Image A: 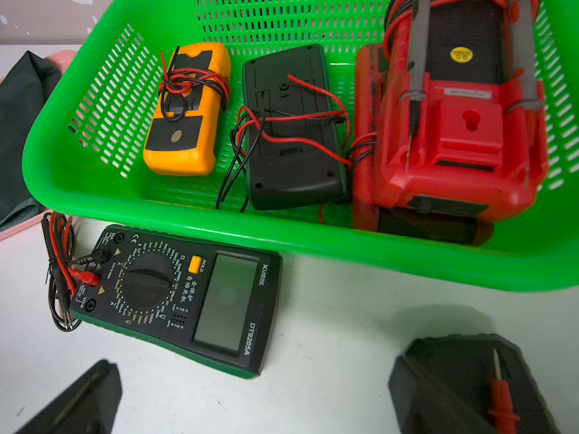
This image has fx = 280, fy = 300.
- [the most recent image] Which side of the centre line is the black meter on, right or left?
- left
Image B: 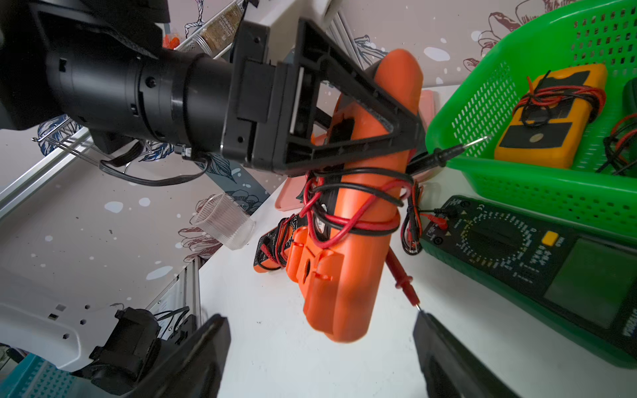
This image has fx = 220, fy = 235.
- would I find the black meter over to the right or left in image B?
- right
